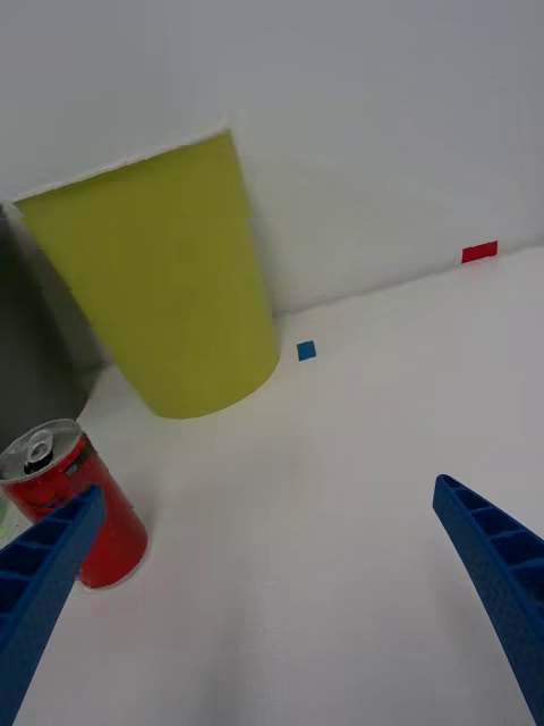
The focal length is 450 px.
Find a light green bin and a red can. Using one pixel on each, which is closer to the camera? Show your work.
Light green bin: pixel (160, 295), depth: about 36.3 cm
Red can: pixel (115, 540), depth: about 28.0 cm
Depths: 28.0 < 36.3
Closer: red can
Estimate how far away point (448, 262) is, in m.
0.561
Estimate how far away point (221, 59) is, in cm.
43.0
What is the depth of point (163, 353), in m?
0.394
